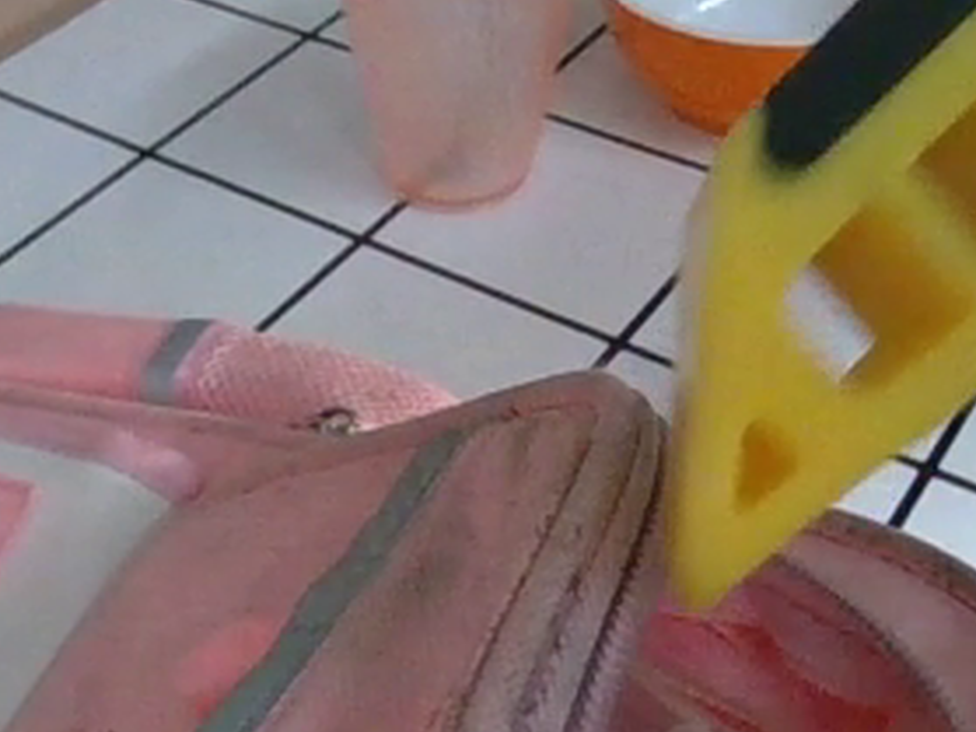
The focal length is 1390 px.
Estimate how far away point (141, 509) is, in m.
0.278
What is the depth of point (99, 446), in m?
0.294
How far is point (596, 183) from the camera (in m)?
0.492
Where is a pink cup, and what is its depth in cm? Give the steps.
Pixel: (488, 54)
Edges: (351, 31), (564, 31)
Span in pixels = 564 − 351 = 213 px
Physical span ≈ 6.9 cm
Depth = focal length × physical span / span in pixels = 1390 × 6.9 / 213 = 45.0 cm
